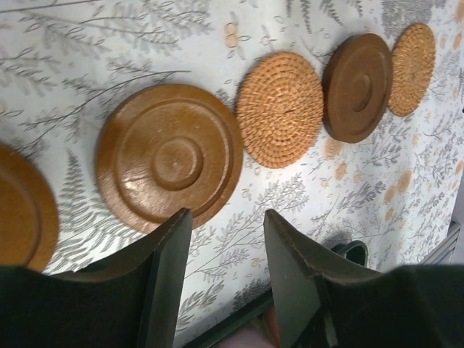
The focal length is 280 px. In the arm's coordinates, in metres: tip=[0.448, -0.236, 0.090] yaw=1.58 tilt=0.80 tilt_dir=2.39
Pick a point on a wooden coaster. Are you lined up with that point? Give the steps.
Wooden coaster: at (170, 152)
Going straight down, the gripper lands at: (172, 178)
Gap right in the picture: about -0.001 m
Gap up in the picture: about 0.018 m
Picture right, in the arm's axes = (cos(yaw), sin(yaw)) = (cos(1.58), sin(1.58)) = (-0.009, 1.000)
Picture up, in the arm's axes = (-sin(yaw), cos(yaw)) = (-1.000, -0.009)
Move = gap right * picture right + gap up * picture up = -0.001 * (-0.009, 1.000) + 0.018 * (-1.000, -0.009) = (-0.018, -0.001) m
New position = tip + move = (0.448, -0.236) + (-0.018, -0.001) = (0.430, -0.237) m
Length of the move = sqrt((-0.018)^2 + (-0.001)^2) = 0.018 m
Lined up (within 0.02 m)? 0.018 < 0.02, so yes
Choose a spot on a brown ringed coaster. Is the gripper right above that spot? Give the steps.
Brown ringed coaster: at (357, 81)
Going straight down, the gripper lands at: (172, 178)
Gap right in the picture: about 0.202 m
Gap up in the picture: about 0.067 m
Picture right, in the arm's axes = (cos(yaw), sin(yaw)) = (cos(1.58), sin(1.58)) = (-0.009, 1.000)
Picture up, in the arm's axes = (-sin(yaw), cos(yaw)) = (-1.000, -0.009)
Move = gap right * picture right + gap up * picture up = 0.202 * (-0.009, 1.000) + 0.067 * (-1.000, -0.009) = (-0.069, 0.201) m
New position = tip + move = (0.448, -0.236) + (-0.069, 0.201) = (0.379, -0.035) m
Length of the move = sqrt((-0.069)^2 + 0.201^2) = 0.213 m
Lined up (within 0.02 m)? 0.213 >= 0.02, so no
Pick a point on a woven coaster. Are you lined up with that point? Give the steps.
Woven coaster: at (415, 48)
Going straight down, the gripper lands at: (172, 178)
Gap right in the picture: about 0.309 m
Gap up in the picture: about 0.105 m
Picture right, in the arm's axes = (cos(yaw), sin(yaw)) = (cos(1.58), sin(1.58)) = (-0.009, 1.000)
Picture up, in the arm's axes = (-sin(yaw), cos(yaw)) = (-1.000, -0.009)
Move = gap right * picture right + gap up * picture up = 0.309 * (-0.009, 1.000) + 0.105 * (-1.000, -0.009) = (-0.108, 0.308) m
New position = tip + move = (0.448, -0.236) + (-0.108, 0.308) = (0.340, 0.072) m
Length of the move = sqrt((-0.108)^2 + 0.308^2) = 0.326 m
Lined up (within 0.02 m)? 0.326 >= 0.02, so no
